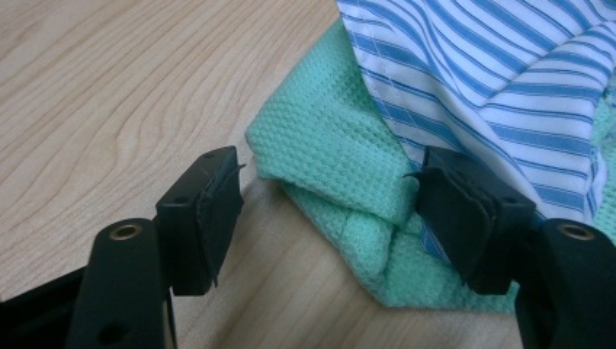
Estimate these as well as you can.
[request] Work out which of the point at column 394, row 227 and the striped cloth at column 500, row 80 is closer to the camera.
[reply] point at column 394, row 227
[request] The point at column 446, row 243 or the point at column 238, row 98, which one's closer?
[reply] point at column 446, row 243
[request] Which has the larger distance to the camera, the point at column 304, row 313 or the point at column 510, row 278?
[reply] point at column 304, row 313
